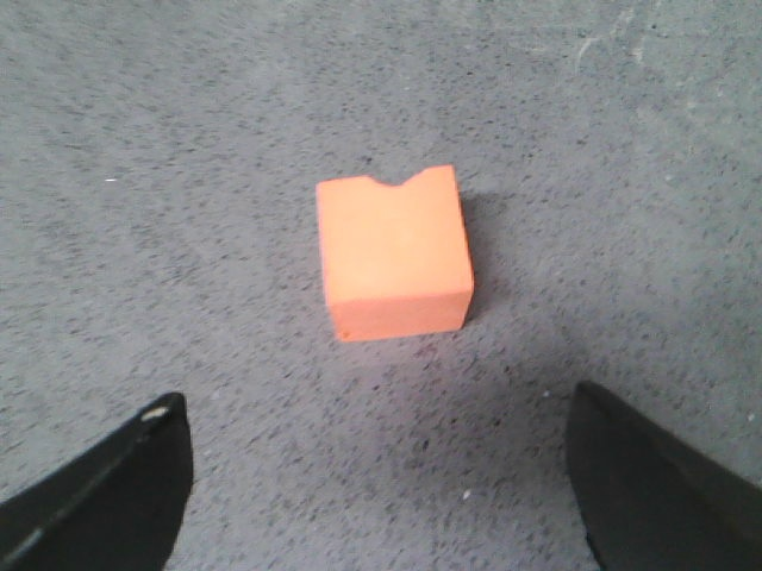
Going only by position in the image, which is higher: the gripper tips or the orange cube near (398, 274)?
the orange cube near (398, 274)

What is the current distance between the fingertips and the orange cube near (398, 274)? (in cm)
12.4

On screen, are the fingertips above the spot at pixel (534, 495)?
yes

